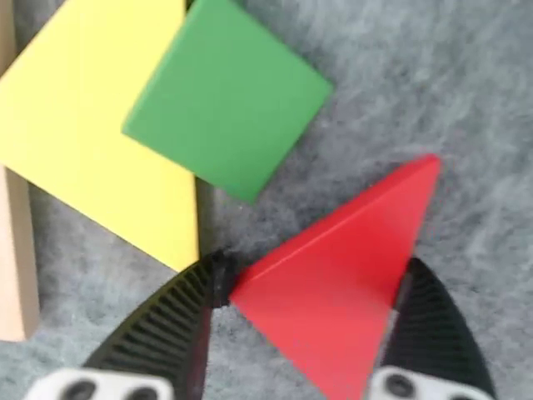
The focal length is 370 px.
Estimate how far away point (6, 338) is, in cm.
11.8
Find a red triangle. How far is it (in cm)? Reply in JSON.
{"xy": [333, 251], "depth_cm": 10.2}
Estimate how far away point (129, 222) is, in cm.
10.1
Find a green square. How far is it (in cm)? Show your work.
Position in the image: (229, 95)
Edge pixels: (162, 57), (298, 138)
Apparent size = √((298 - 162)² + (138 - 57)²) = 158 px
Actual size ≈ 3.6 cm
Depth = focal length × actual size / apparent size = 370 × 3.6 / 158 = 8.4 cm
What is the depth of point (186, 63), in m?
0.081
